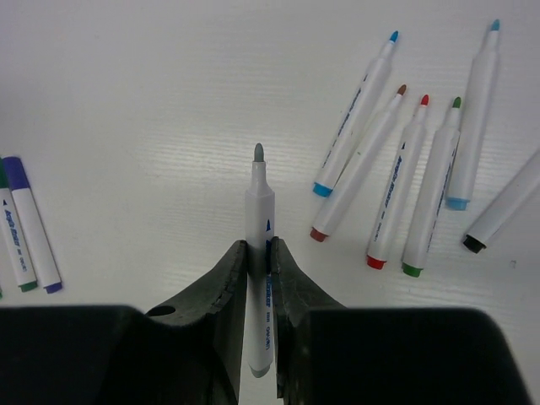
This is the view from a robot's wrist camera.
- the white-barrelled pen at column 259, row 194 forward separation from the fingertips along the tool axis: 0.3 inches
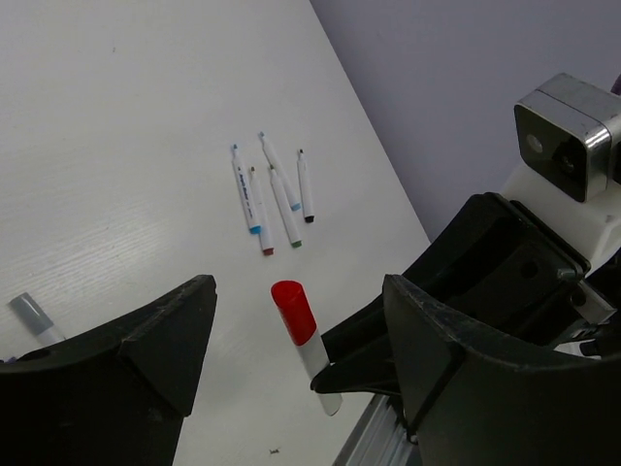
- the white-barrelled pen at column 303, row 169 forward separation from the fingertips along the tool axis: 13.2 inches
